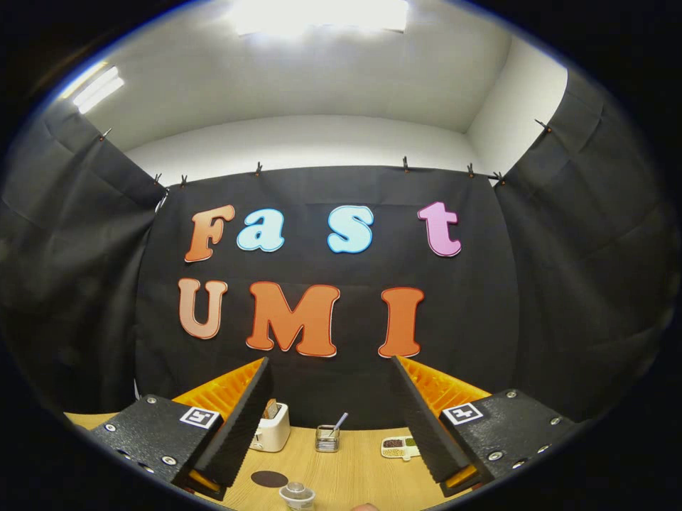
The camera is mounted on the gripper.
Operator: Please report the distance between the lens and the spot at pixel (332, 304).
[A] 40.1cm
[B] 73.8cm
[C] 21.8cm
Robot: [B] 73.8cm
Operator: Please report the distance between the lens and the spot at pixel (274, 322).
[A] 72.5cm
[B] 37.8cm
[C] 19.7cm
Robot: [A] 72.5cm
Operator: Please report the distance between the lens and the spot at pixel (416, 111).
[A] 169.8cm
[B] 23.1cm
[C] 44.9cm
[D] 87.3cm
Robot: [A] 169.8cm
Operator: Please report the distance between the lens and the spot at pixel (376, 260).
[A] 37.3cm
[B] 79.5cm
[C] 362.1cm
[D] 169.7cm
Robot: [B] 79.5cm
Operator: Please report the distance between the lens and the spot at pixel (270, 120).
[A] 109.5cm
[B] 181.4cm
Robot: [B] 181.4cm
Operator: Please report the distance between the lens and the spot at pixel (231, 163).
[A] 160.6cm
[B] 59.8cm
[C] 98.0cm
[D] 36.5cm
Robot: [A] 160.6cm
